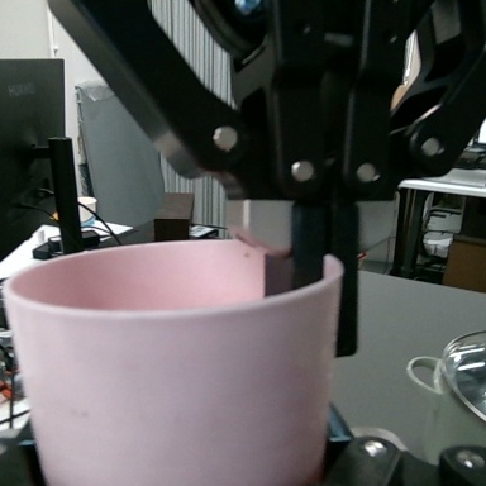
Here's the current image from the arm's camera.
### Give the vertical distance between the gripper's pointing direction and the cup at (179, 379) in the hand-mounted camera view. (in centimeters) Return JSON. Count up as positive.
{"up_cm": 4.3}

